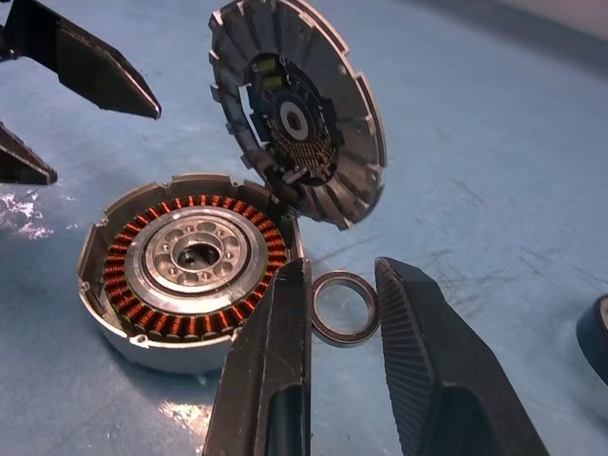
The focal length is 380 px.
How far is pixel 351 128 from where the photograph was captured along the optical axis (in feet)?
0.38

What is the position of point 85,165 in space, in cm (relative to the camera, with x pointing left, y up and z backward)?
(12.7, 3.8, -22.2)

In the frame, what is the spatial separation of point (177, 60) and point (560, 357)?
336 mm

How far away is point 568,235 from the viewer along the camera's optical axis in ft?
0.76

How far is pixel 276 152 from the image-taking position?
16.1 centimetres

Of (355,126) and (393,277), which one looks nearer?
(393,277)

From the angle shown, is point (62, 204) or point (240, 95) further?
point (62, 204)

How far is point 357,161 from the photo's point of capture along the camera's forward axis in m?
0.12

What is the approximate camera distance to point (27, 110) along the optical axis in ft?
0.82

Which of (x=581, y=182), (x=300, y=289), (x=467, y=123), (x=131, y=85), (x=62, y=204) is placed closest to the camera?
(x=300, y=289)

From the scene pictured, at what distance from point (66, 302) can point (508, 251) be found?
23.2 centimetres

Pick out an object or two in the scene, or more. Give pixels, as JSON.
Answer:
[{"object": "thin dark ring", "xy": [344, 305]}]

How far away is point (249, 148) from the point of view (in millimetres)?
170

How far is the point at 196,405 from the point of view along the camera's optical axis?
14.5cm

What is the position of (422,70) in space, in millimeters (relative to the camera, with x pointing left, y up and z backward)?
(-117, 151, -354)

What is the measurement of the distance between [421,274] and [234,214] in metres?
0.11

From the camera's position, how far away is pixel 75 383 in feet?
0.47

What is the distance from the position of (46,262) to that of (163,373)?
8.3 centimetres
